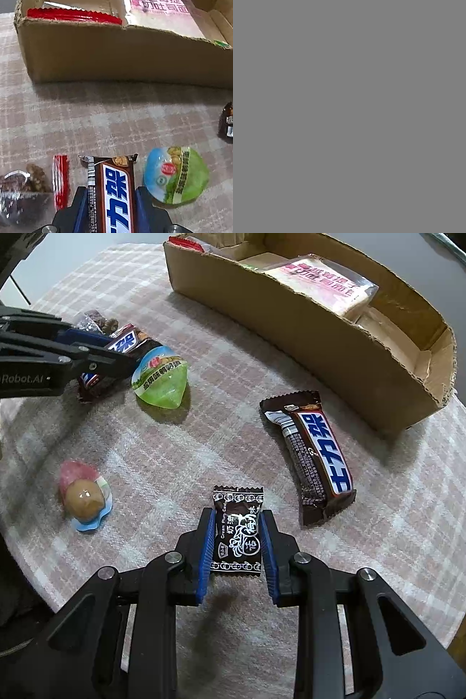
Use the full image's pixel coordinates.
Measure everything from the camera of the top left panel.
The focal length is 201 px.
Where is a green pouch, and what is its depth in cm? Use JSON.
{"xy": [176, 178], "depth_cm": 12.4}
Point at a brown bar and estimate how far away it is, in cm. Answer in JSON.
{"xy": [113, 211], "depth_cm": 10.3}
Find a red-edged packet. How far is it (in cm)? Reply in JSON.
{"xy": [70, 14], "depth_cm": 9.7}
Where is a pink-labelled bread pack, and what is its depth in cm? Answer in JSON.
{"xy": [158, 6], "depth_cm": 16.2}
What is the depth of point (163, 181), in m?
0.123
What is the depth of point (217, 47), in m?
0.120
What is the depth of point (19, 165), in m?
0.126
